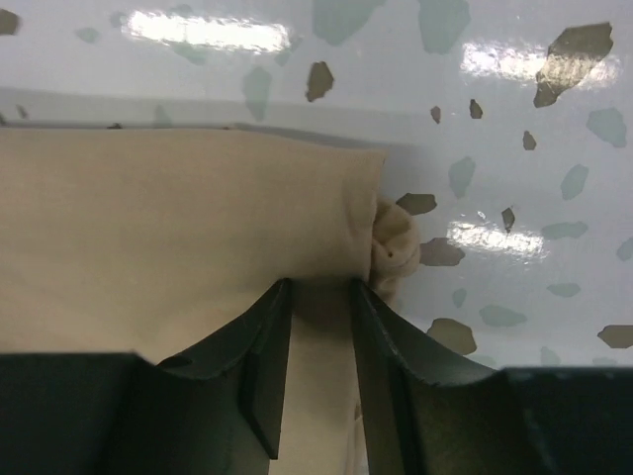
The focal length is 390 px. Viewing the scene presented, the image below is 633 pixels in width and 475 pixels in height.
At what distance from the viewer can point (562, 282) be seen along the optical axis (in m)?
0.139

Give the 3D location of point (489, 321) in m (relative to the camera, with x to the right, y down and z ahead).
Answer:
(0.064, 0.030, 0.150)

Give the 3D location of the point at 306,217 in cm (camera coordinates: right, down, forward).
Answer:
(-0.6, -0.9, 13.2)

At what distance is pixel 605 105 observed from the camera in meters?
0.114

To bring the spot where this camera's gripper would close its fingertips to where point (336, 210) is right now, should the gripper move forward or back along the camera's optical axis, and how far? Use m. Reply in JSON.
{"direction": "back", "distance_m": 0.021}

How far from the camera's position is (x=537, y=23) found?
109 mm

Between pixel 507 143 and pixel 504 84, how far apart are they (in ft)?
0.059

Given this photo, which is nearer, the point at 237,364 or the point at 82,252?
the point at 237,364

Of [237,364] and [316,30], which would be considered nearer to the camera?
[237,364]

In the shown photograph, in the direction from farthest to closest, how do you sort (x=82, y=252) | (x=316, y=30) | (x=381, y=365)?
(x=82, y=252)
(x=316, y=30)
(x=381, y=365)

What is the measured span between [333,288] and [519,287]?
68 millimetres

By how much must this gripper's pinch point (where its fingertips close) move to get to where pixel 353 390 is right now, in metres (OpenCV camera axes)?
(0.013, 0.041, 0.006)

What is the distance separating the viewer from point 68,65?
0.455ft

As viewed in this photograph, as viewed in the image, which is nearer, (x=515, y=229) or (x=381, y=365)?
(x=381, y=365)

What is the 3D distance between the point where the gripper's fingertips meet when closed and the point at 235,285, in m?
0.032

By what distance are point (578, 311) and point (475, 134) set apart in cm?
7.7

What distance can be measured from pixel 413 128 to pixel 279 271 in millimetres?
68

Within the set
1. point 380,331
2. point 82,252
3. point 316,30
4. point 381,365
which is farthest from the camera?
point 82,252

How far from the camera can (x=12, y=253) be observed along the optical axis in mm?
156

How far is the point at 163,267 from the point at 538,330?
5.74 inches

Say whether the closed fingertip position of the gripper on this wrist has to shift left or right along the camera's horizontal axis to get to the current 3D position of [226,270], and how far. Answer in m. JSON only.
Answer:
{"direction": "left", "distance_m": 0.035}

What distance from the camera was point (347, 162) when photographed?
0.406 feet

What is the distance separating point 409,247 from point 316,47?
0.234 ft

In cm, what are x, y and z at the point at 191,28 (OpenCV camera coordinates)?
(-4.4, -7.0, 12.6)

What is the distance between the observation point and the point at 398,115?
12.6 centimetres

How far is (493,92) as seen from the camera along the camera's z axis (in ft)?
0.387

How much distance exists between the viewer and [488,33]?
0.112 metres
